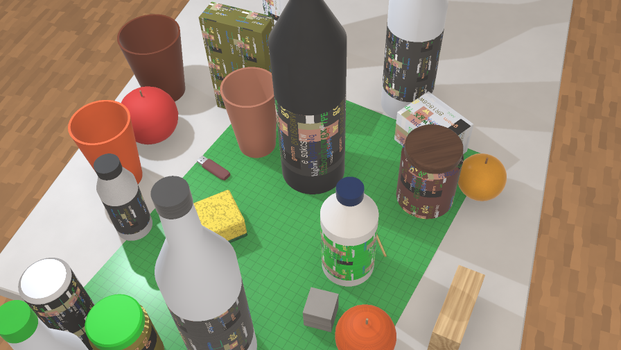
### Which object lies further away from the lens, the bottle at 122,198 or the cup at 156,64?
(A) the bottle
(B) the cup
B

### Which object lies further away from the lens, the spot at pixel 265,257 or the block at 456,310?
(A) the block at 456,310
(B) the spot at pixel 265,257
B

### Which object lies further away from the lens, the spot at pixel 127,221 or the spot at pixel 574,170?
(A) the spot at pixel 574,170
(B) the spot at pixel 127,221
A

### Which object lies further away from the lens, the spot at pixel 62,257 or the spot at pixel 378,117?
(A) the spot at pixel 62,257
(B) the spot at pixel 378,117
B

